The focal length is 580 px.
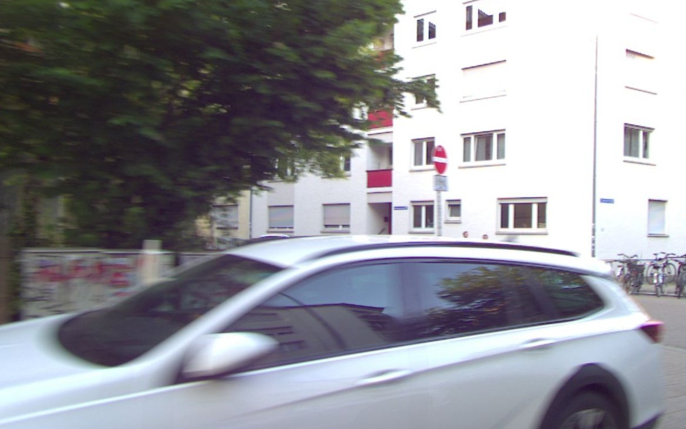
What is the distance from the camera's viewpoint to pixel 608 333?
336 cm

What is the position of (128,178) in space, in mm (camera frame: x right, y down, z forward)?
(-2526, -402, 6990)

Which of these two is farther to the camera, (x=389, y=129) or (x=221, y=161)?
(x=389, y=129)

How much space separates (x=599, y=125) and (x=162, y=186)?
18748 millimetres

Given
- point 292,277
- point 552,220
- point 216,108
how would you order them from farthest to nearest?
point 552,220 > point 216,108 > point 292,277

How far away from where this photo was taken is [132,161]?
22.5 feet

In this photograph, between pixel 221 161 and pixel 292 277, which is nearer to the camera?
pixel 292 277

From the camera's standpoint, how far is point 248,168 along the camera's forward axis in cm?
812

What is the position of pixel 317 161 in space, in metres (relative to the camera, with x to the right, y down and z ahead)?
(-0.52, -1.06, 12.18)

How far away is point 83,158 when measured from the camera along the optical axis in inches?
269

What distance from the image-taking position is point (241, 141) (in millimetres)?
7583

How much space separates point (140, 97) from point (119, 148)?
959mm

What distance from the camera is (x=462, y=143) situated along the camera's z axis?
2559cm

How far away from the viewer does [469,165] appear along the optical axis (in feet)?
81.2

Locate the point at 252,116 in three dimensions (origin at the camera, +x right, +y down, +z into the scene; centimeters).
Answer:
(-106, -111, 700)

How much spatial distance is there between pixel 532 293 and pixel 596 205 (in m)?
19.8

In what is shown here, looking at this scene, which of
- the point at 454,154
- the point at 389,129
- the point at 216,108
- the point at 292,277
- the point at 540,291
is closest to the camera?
the point at 292,277

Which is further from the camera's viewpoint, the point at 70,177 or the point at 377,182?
the point at 377,182

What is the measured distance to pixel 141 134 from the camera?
6.95 meters

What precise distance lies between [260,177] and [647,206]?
1982 cm

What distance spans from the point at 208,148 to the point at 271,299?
5.23 meters

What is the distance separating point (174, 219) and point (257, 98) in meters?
1.76

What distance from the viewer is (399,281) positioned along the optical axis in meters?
2.70
